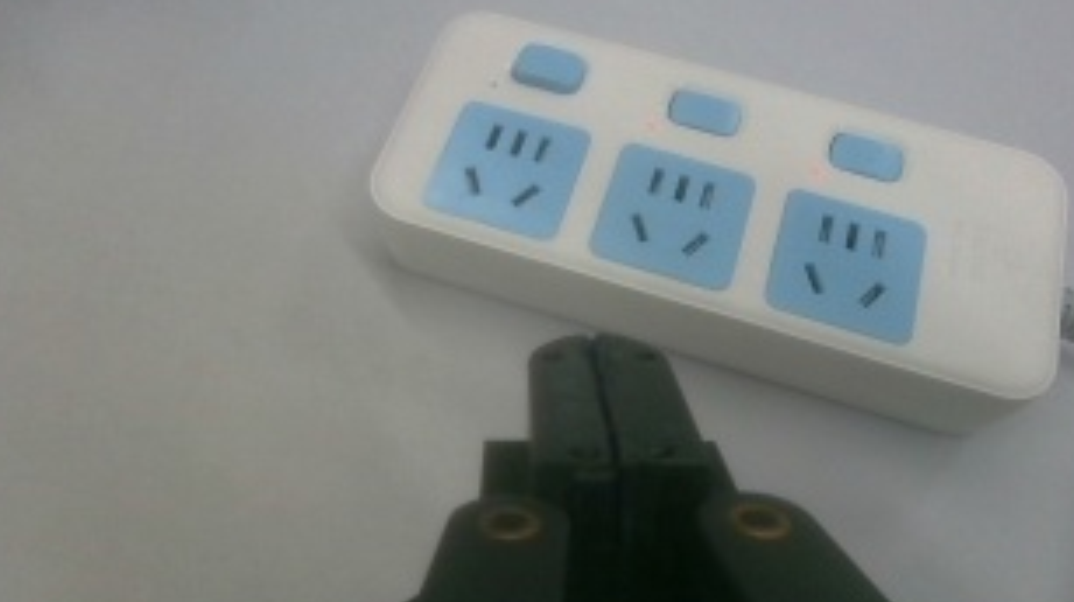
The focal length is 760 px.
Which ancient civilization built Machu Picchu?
Machu Picchu was built by the Inca.

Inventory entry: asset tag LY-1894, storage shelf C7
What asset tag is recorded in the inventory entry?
The recorded asset tag is LY-1894.

What would a ruler say the power strip seen at [722, 257] is, lengthwise?
About 164 mm.

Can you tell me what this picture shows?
A dark robotic gripper with closed jaws is in front of a white power strip with blue sockets and switches on a pale surface.

How far is the power strip seen at [722, 257] from where the picture was taken?
About 179 mm.

the power strip seen at [722, 257] how wide
About 73 mm.

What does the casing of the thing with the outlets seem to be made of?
It seems to be made of hard plastic.

